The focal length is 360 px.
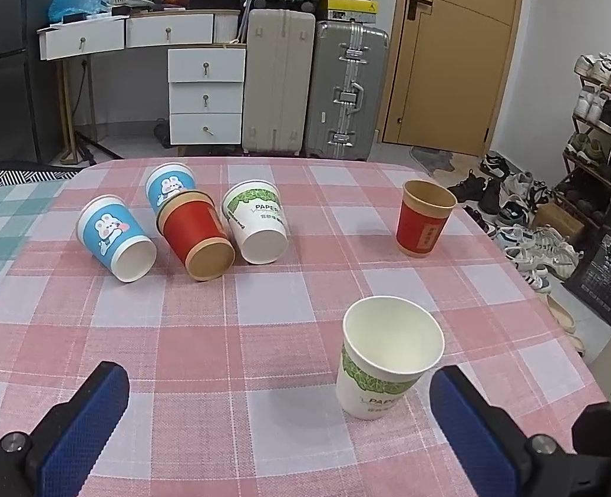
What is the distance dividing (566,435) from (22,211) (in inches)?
38.45

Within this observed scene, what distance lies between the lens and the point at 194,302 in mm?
360

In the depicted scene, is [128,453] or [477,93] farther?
[477,93]

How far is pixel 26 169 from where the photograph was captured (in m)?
1.464

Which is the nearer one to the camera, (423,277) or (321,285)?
(321,285)

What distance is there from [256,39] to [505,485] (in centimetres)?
171.9

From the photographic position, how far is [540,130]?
6.772ft

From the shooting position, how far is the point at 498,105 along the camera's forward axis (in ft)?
7.788

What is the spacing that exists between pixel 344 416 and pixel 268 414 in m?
0.063

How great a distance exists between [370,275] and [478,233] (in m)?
0.260

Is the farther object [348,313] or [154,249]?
[154,249]

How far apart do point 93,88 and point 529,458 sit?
2.393 m

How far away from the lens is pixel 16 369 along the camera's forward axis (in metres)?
0.246

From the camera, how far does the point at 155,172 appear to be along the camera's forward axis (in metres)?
0.452

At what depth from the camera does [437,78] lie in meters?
2.188

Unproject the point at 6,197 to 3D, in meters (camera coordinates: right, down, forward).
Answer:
(-0.705, -0.130, 0.638)

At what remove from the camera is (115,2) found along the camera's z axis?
1.373 metres

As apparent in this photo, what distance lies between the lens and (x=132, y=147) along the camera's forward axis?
1881 millimetres

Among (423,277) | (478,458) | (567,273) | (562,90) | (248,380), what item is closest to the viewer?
(478,458)

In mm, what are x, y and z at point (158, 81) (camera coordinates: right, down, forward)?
(-853, -1008, 1867)

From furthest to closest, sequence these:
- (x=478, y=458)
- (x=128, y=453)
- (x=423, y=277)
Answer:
(x=423, y=277) → (x=128, y=453) → (x=478, y=458)

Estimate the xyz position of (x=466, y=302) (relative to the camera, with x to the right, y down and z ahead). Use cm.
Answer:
(20.2, 6.5, 41.8)

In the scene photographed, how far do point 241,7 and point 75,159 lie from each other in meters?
1.192
